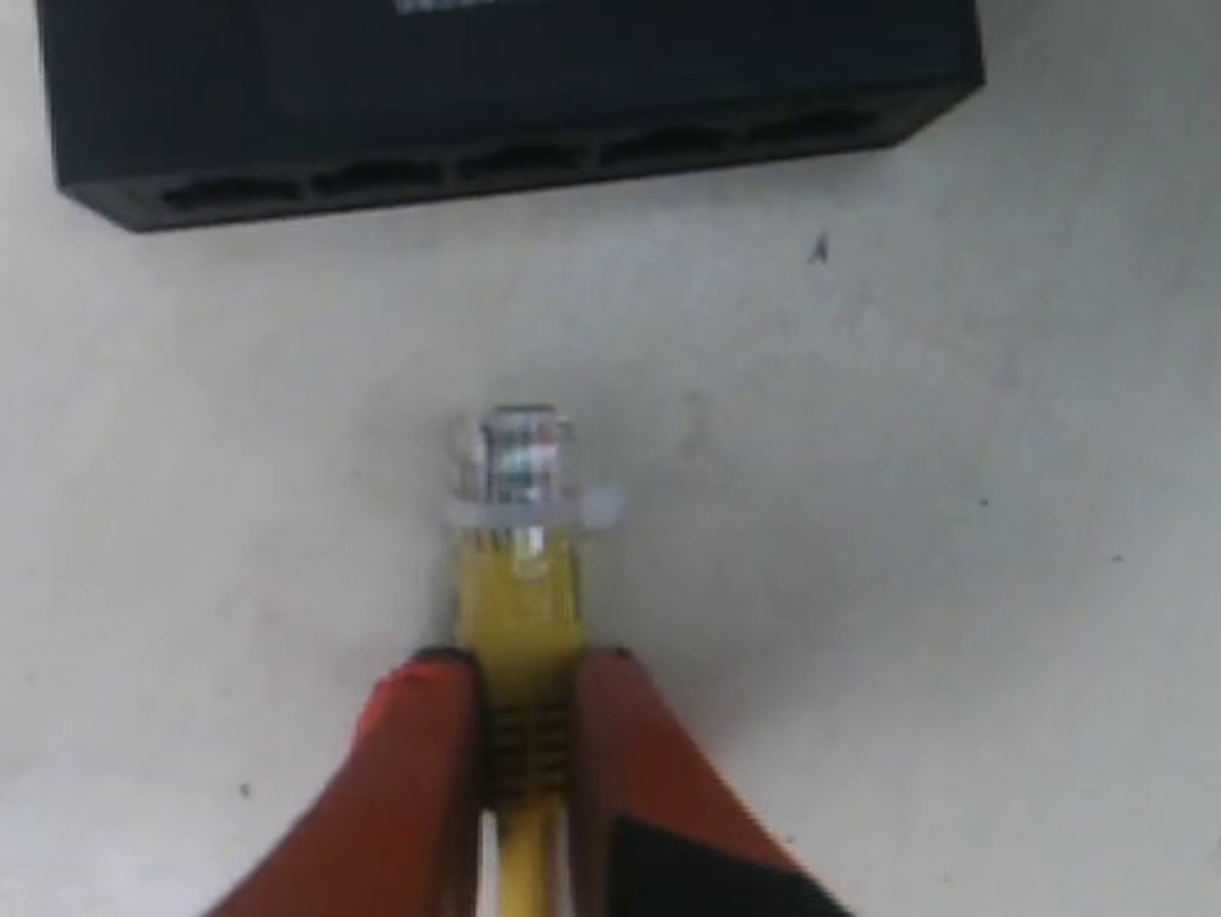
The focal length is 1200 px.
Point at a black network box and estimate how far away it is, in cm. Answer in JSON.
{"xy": [268, 47], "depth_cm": 10.2}
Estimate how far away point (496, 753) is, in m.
0.114
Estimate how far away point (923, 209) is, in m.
0.127
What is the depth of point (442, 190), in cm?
12.0
